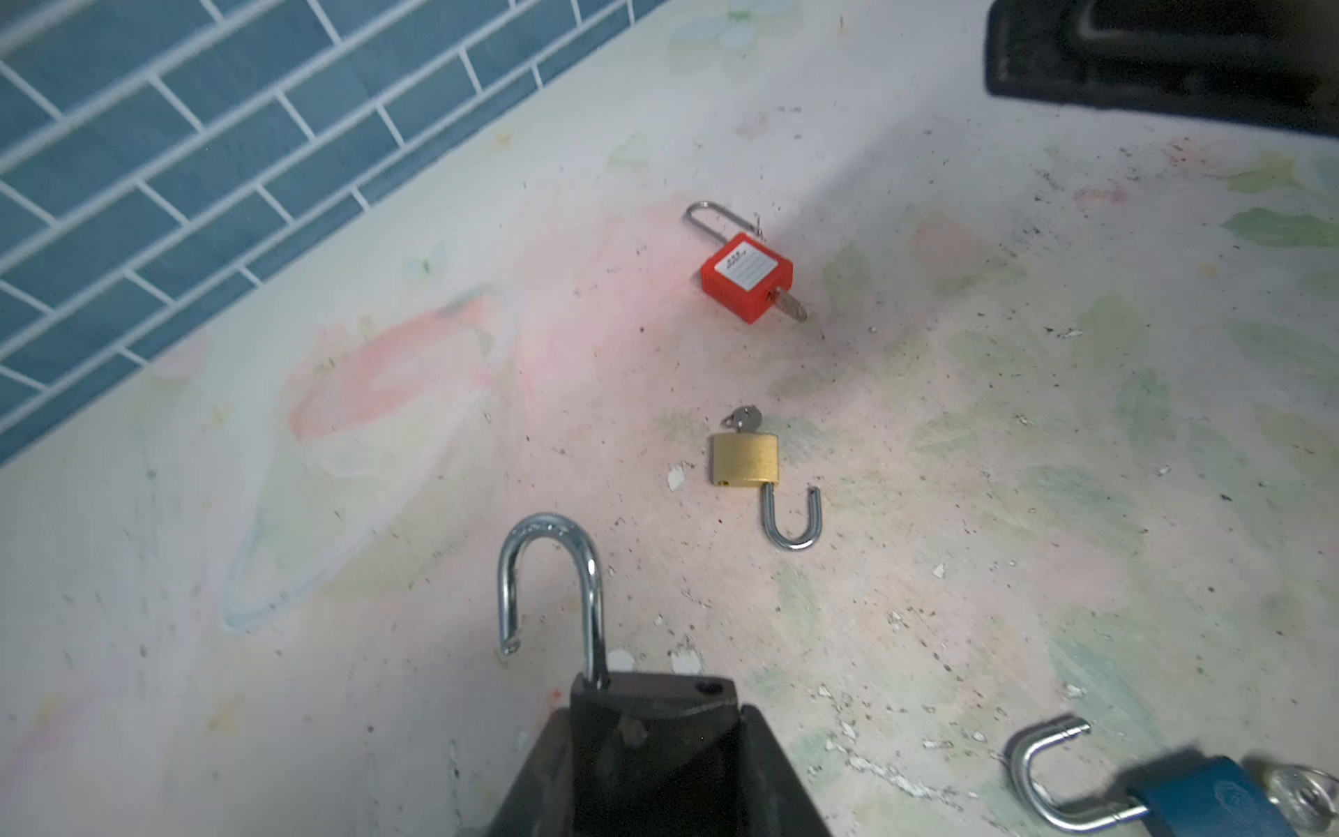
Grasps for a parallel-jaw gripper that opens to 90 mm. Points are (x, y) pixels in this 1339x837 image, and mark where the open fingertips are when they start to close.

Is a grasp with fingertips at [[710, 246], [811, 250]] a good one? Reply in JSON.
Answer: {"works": false, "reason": "slips"}

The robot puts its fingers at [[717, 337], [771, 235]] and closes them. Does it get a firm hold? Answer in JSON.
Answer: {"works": true}

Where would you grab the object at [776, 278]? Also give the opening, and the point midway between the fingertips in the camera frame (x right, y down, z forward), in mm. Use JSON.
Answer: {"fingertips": [[699, 276], [800, 289]], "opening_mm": 68, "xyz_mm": [64, -107, 311]}

